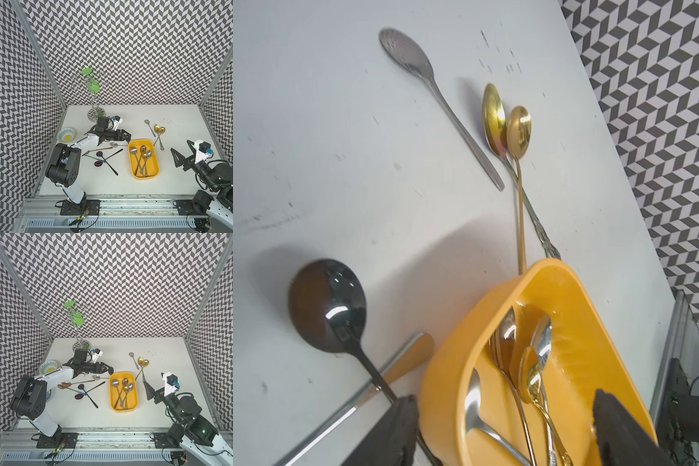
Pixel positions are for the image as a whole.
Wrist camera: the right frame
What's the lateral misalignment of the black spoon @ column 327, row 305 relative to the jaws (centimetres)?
My estimate is 9.0 centimetres left.
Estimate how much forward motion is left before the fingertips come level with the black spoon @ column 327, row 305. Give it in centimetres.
Estimated 6.2 centimetres.
